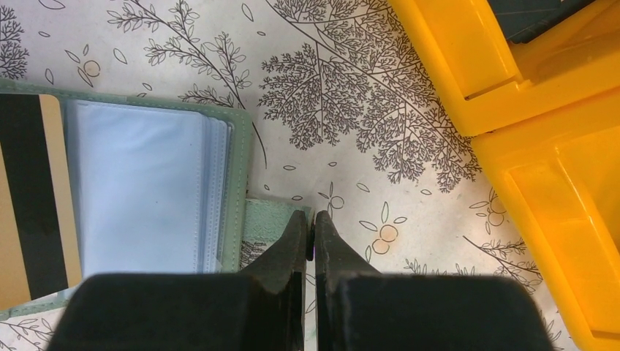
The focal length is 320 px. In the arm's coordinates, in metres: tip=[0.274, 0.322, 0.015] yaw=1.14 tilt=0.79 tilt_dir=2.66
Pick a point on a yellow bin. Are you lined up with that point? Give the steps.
Yellow bin: pixel (530, 94)
Spot straight below the gripper: (310, 213)
Offset right in the image ≈ 0.075 m
Offset up in the image ≈ 0.051 m
Image right, in the arm's axes = (cos(yaw), sin(yaw)) = (cos(1.14), sin(1.14)) = (0.418, 0.909)
Image up, in the arm's axes = (-sin(yaw), cos(yaw)) = (-0.909, 0.418)
Move = offset right × image right + offset up × image up = 0.075 × (0.418, 0.909) + 0.051 × (-0.909, 0.418) = (-0.015, 0.089) m
New position = tip + move = (0.274, 0.322) + (-0.015, 0.089) = (0.259, 0.411) m
Length of the move = √((-0.015)² + 0.089²) = 0.090 m
Lined up (within 0.02 m)? 0.090 ≥ 0.02, so no
